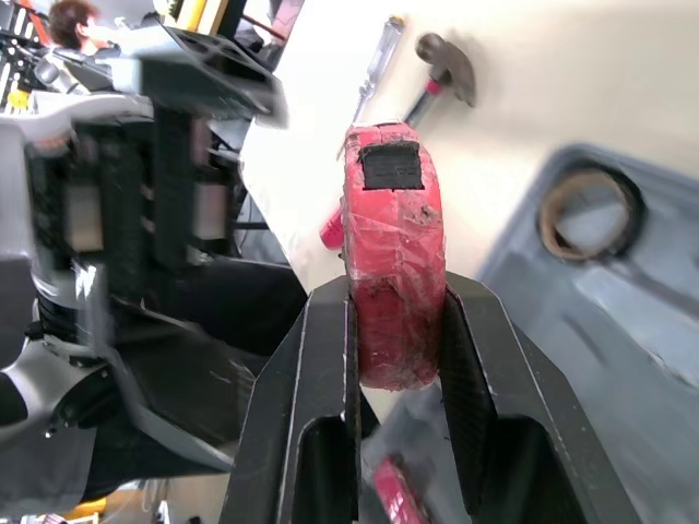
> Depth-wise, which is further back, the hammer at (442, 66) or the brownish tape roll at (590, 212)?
hammer
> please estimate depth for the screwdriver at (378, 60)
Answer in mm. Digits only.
366
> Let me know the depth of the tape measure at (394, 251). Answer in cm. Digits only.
7.7
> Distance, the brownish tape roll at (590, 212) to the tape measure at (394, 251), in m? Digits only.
0.140
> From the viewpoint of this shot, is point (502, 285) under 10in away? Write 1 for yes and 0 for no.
1
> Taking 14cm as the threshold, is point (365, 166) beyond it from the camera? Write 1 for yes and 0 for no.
0
